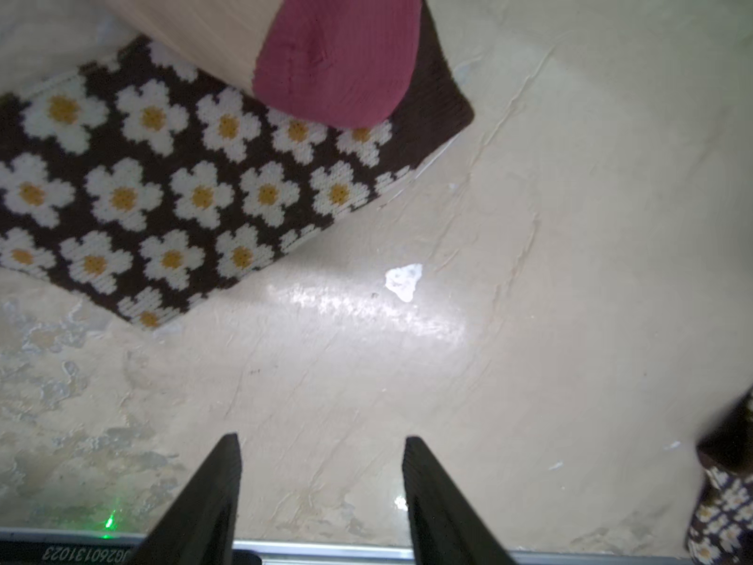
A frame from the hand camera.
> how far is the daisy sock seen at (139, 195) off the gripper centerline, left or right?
left by 6.1 cm
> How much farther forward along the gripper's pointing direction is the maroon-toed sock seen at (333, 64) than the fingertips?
4.1 cm
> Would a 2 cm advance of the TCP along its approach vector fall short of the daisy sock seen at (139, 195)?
yes
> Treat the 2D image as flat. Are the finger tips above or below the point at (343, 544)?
above
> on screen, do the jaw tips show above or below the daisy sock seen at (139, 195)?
below
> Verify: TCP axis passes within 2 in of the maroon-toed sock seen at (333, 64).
no
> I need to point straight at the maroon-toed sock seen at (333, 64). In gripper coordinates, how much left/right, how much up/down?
right by 0.1 cm; up by 9.7 cm
